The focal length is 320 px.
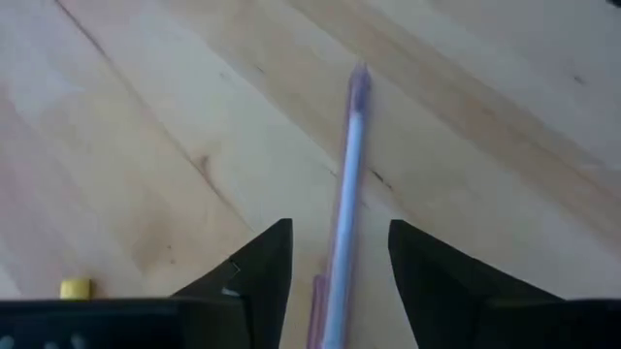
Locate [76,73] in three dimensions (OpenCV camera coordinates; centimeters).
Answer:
(-12.4, -5.5, 16.2)

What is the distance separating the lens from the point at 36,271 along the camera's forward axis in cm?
13.4

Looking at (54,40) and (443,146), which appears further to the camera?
(54,40)

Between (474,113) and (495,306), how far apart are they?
0.103 meters

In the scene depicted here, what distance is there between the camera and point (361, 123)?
0.454 feet

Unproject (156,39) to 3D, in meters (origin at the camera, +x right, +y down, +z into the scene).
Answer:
(-0.082, -0.073, 0.163)

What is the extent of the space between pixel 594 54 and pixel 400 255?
0.435ft

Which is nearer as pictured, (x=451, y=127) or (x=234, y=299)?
(x=234, y=299)

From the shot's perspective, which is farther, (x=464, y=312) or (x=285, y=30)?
(x=285, y=30)

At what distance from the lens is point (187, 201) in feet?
0.449

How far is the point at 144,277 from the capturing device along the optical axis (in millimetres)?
129

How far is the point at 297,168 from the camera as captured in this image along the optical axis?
0.447 feet

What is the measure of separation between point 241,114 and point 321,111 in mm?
37

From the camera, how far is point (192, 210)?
0.444 feet

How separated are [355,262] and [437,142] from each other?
6.1 cm

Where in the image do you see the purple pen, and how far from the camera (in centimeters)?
(345, 194), 13.0 centimeters

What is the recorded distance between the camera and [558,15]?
0.474ft

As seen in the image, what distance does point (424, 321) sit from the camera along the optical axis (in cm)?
8.0
